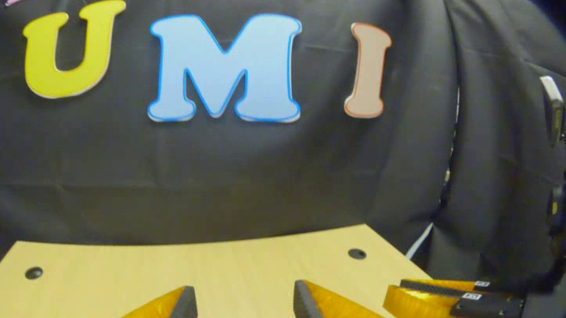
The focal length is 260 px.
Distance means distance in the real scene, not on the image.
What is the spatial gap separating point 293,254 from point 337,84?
0.534 metres

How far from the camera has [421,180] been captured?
2.650 ft

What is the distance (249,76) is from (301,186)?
34.7cm

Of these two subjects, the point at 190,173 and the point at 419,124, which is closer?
the point at 190,173

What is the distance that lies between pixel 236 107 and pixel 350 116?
1.031 feet

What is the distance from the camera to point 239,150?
23.62 inches

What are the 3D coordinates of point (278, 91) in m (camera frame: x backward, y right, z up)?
(-0.595, -0.007, 0.187)

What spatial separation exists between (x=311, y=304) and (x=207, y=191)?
52.8cm

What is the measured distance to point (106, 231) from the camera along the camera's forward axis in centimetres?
51.2

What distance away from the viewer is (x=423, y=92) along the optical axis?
2.393 ft

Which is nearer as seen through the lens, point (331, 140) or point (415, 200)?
point (331, 140)

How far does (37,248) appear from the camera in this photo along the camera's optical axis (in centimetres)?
44.2

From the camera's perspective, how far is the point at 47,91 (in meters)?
0.393

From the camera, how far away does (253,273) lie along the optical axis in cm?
55.3

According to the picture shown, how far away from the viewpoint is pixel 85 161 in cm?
47.3

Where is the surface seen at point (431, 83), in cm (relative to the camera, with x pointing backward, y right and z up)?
(-73.5, 53.4, 30.8)

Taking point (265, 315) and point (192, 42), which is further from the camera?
point (192, 42)

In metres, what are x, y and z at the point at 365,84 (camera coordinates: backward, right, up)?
(-0.660, 0.241, 0.240)

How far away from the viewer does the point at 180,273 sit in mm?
515

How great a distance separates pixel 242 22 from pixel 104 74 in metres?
0.362

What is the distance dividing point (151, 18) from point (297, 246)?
80.1 centimetres
